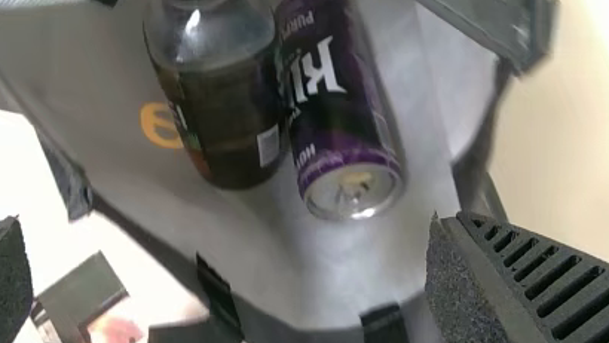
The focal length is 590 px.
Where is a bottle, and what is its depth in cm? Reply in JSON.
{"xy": [211, 28], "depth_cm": 28.0}
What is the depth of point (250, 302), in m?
0.343
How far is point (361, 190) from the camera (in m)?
0.328
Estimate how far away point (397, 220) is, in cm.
35.1
